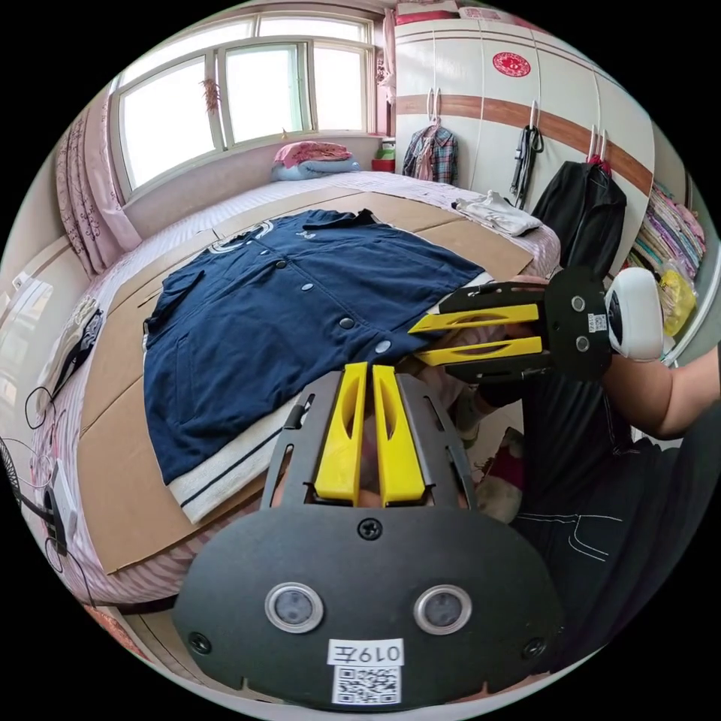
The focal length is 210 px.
**How far away does the point at <311, 360> sit from the point where this was shot?
A) 24.0cm B) 44.8cm**
A) 24.0cm

**whether the point at <197, 278> is farther from the viewer than the point at <324, 325>
A) No B) Yes**
B) Yes

**Which one is more in the foreground, the point at <420, 274> or the point at <233, 514>?
A) the point at <420, 274> B) the point at <233, 514>**
B) the point at <233, 514>

**Give the depth of the point at <347, 274> relative to the camera.
A) 34.5cm B) 50.9cm C) 75.0cm**
A) 34.5cm

**How far does the camera sit from the point at <461, 256>?
A) 41.5cm B) 70.5cm**
A) 41.5cm

